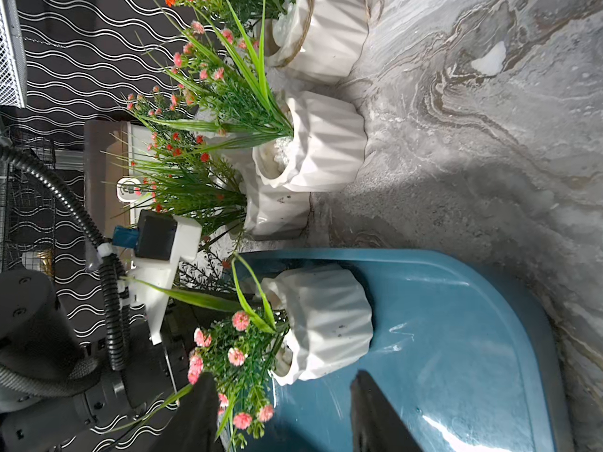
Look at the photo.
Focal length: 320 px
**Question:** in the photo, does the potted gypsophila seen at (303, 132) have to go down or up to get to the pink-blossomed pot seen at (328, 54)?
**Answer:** Up

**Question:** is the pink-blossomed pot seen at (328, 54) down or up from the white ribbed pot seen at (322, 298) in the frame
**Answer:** Up

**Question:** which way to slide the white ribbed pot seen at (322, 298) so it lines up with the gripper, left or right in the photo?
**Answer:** Left

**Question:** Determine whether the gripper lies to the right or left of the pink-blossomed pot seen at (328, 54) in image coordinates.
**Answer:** Left

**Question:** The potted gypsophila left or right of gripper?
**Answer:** Right

